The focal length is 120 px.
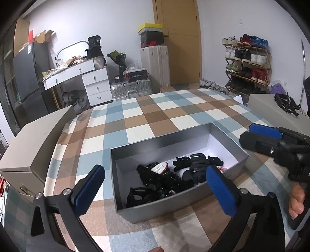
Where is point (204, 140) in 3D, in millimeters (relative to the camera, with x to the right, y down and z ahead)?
(97, 16, 220)

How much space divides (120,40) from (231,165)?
78.42 inches

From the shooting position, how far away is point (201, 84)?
1911 mm

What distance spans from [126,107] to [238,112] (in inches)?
16.45

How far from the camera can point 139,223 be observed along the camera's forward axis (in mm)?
128

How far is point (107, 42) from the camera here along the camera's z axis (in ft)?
4.31

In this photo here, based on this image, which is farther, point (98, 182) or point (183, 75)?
point (183, 75)

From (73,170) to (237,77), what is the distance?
1.91 meters

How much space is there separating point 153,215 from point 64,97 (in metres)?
1.90

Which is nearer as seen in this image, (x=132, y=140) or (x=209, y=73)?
(x=132, y=140)

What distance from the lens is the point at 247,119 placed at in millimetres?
316

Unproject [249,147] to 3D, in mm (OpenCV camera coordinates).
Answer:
(96, 15, 93)

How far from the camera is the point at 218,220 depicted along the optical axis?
0.12m

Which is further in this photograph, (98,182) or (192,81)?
(192,81)

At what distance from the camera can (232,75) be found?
47.88 inches

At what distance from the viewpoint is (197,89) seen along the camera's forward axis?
1.860 feet

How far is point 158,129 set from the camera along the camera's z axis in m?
0.30
